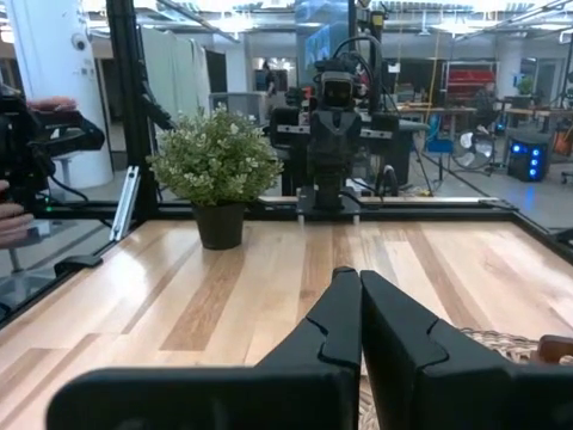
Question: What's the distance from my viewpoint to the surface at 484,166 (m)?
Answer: 4.03 m.

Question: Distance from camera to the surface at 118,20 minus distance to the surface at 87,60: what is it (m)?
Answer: -2.69 m.

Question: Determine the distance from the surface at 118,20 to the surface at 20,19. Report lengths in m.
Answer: 3.04 m.

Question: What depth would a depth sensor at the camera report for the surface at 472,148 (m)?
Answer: 3.92 m.

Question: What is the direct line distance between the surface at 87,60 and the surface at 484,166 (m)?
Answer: 3.92 m.

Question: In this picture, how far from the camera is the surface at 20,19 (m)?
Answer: 3.00 m.

